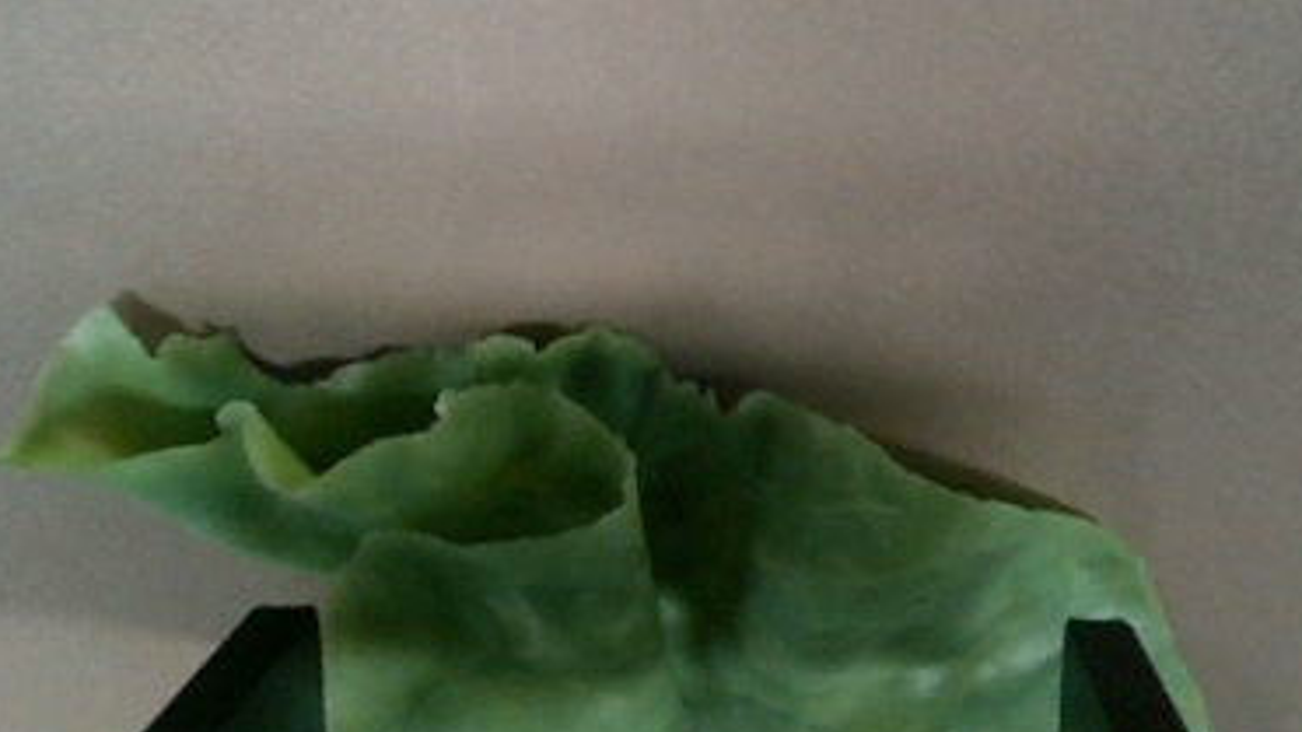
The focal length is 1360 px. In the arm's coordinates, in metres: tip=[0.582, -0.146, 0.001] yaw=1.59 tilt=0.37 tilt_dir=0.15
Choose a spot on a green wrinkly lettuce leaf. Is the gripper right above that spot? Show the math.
Green wrinkly lettuce leaf: at (691, 681)
Going straight down, the gripper lands at: (692, 692)
Gap right in the image ~ 0.000 m
Gap up in the image ~ 0.010 m
Image right, in the arm's axes = (cos(yaw), sin(yaw)) = (cos(1.59), sin(1.59)) = (-0.019, 1.000)
Image up, in the arm's axes = (-sin(yaw), cos(yaw)) = (-1.000, -0.019)
Move = gap right * image right + gap up * image up = 0.000 * (-0.019, 1.000) + 0.010 * (-1.000, -0.019) = (-0.010, 0.000) m
New position = tip + move = (0.582, -0.146) + (-0.010, 0.000) = (0.572, -0.146) m
Distance to move = sqrt((-0.010)**2 + 0.000**2) = 0.010 m
Lined up (within 0.02 m)? 0.010 < 0.02, so yes
